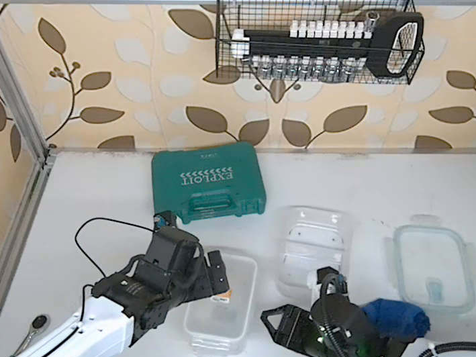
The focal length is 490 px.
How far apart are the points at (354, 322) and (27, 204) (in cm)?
86.5
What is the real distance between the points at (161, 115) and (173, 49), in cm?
19.3
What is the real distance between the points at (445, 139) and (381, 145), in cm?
15.8
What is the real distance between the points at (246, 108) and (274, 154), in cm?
14.3
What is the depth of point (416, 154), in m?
1.266
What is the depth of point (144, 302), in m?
0.592
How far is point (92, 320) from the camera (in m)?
0.550
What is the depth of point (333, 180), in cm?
116.3
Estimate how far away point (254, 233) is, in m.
1.086
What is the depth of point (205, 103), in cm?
114.8
